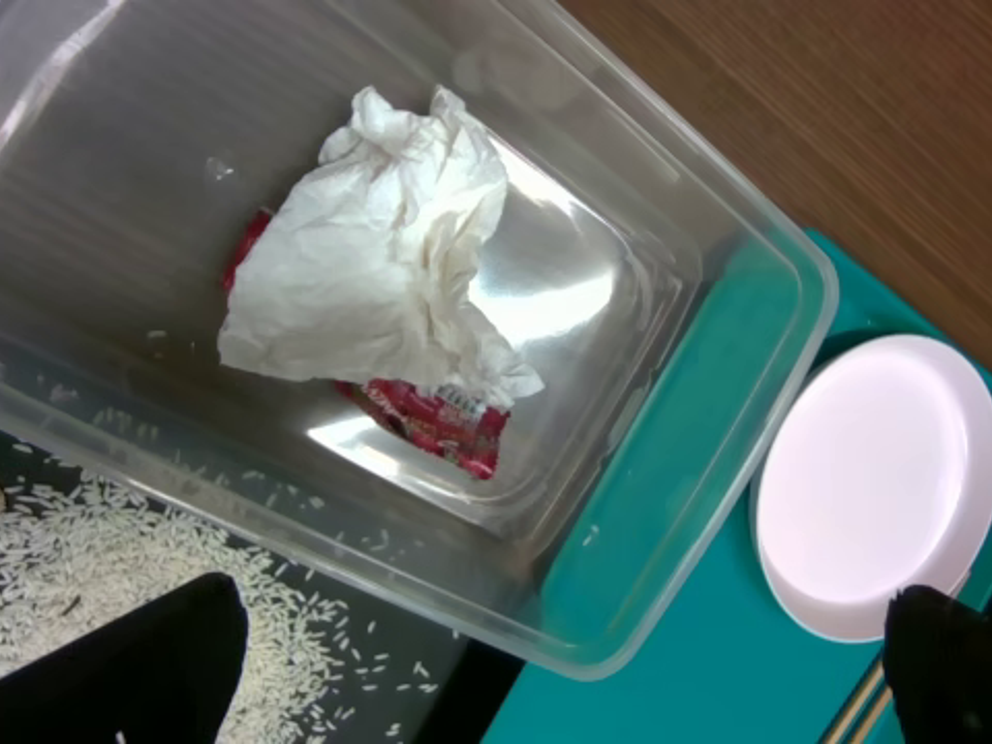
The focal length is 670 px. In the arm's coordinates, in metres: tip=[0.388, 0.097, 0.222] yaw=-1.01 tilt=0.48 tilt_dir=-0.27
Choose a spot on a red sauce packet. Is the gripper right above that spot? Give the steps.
Red sauce packet: pixel (445, 422)
Spot straight below the gripper: (403, 398)
Offset right in the picture ~ 0.017 m
Offset up in the picture ~ -0.012 m
Picture right, in the arm's axes = (cos(yaw), sin(yaw)) = (cos(-1.01), sin(-1.01)) = (0.532, -0.847)
Picture up, in the arm's axes = (-sin(yaw), cos(yaw)) = (0.847, 0.532)
Move = offset right * picture right + offset up * picture up = 0.017 * (0.532, -0.847) + (-0.012) * (0.847, 0.532) = (-0.001, -0.021) m
New position = tip + move = (0.388, 0.097) + (-0.001, -0.021) = (0.387, 0.076) m
Distance to move = sqrt((-0.001)**2 + (-0.021)**2) = 0.021 m
Lined up (within 0.02 m)? 0.021 >= 0.02, so no
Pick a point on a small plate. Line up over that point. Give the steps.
Small plate: pixel (877, 486)
Spot straight below the gripper: (403, 398)
Offset right in the picture ~ 0.291 m
Offset up in the picture ~ -0.080 m
Picture right, in the arm's axes = (cos(yaw), sin(yaw)) = (cos(-1.01), sin(-1.01)) = (0.532, -0.847)
Picture up, in the arm's axes = (-sin(yaw), cos(yaw)) = (0.847, 0.532)
Move = offset right * picture right + offset up * picture up = 0.291 * (0.532, -0.847) + (-0.080) * (0.847, 0.532) = (0.087, -0.289) m
New position = tip + move = (0.388, 0.097) + (0.087, -0.289) = (0.475, -0.192) m
Distance to move = sqrt(0.087**2 + (-0.289)**2) = 0.302 m
Already lined up (within 0.02 m)? 0.302 >= 0.02, so no
